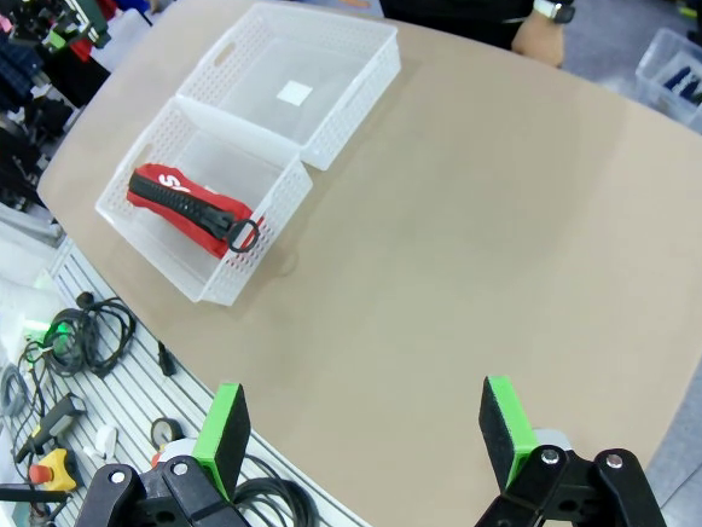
**What depth does the camera see the surface at x=352, y=22 at?
A. 275mm
B. 552mm
C. 137mm
D. 68mm**
B

**How far from the camera would you say the surface at x=642, y=409 is?
A. 1002mm
B. 598mm
C. 357mm
D. 1677mm**
C

**The surface at x=620, y=407 is how far from the surface at x=394, y=208?
A. 161mm
B. 710mm
C. 77mm
D. 339mm**
D

**Find the depth of the surface at x=481, y=368.
A. 156mm
B. 94mm
C. 258mm
D. 427mm**
D

**How much distance lies between the surface at x=206, y=42 and the surface at x=450, y=343, point to point?
A. 732mm
B. 1467mm
C. 2937mm**
A

**please estimate depth for the surface at x=206, y=42
A. 353mm
B. 770mm**
B

